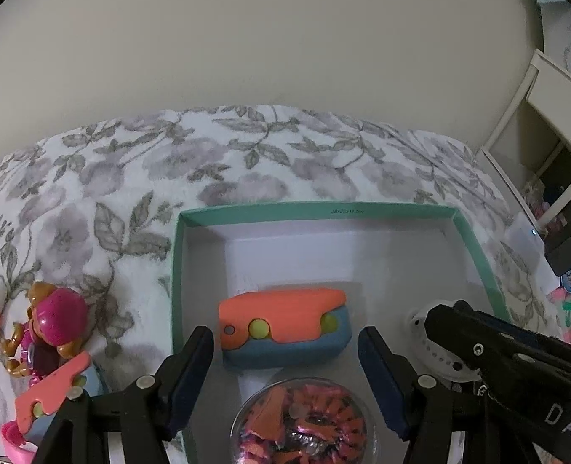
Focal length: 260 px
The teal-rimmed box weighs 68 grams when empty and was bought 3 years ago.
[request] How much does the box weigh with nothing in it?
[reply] 68 grams
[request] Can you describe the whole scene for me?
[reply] An open box with a teal rim sits on a white and grey leaf-patterned surface, with a two-fingered black gripper poised over it. Inside are an orange and teal object, a round item with a clear top and red pieces showing, and a whitish round object partly hidden by the gripper. More colourful objects lie to the left of the box, and a plain pale wall is behind.
[request] Which has the larger depth value, the teal-rimmed box at column 176, row 278 or the spot at pixel column 157, row 288? Answer in a sentence.
[reply] The farther one is the spot at pixel column 157, row 288.
[request] What's the depth to the spot at pixel column 263, row 392? Answer in a sentence.
[reply] I'd estimate 0.099 metres.
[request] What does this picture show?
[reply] A black gripper reaches over a teal-rimmed box holding an orange and teal object and a few round items, on a surface with a grey leaf pattern.
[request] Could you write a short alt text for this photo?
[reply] Black gripper fingers on either side of an orange and teal object in an open box.
[request] From where this photo was taken, how far away is the spot at pixel column 446, row 335? Tell me briefly.
[reply] Estimated at 0.101 metres.
[request] Camera-wise, the spot at pixel column 236, row 455 or the spot at pixel column 475, row 227, which is closer? Tell me briefly.
[reply] The spot at pixel column 236, row 455.
